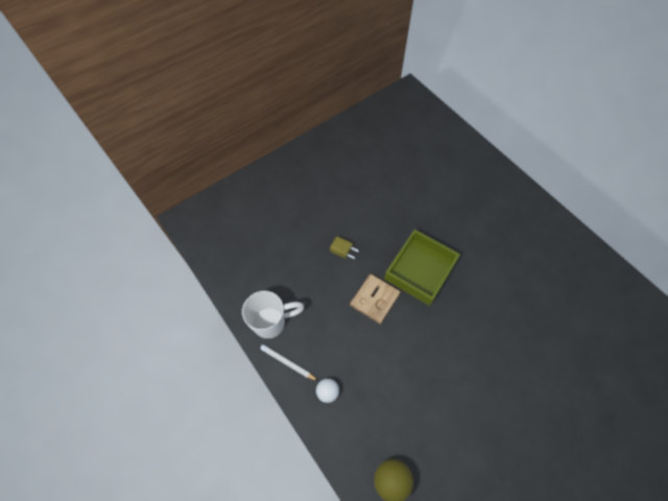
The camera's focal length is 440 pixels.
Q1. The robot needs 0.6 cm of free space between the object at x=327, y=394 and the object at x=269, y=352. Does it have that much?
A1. yes

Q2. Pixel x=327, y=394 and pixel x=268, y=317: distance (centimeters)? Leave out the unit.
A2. 20.4

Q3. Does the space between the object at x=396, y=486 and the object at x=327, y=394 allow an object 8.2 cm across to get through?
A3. yes

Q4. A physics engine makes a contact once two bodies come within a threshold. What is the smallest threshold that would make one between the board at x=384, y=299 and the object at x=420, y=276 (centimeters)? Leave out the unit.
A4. 1.1

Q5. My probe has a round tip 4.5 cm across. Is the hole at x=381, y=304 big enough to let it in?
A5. no

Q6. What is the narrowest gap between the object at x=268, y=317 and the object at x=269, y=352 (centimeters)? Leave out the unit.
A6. 1.4

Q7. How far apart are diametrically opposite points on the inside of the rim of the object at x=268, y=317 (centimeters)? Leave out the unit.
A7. 7.5

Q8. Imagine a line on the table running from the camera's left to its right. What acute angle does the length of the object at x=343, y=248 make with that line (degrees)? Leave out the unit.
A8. 28

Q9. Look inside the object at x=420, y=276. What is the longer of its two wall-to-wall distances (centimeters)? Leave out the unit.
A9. 11.4

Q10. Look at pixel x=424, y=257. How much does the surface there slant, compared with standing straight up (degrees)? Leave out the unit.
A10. 90

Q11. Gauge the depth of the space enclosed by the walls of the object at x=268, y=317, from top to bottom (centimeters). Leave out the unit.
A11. 8.0

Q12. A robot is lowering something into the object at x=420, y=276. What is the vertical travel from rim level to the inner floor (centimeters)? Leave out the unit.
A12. 3.0

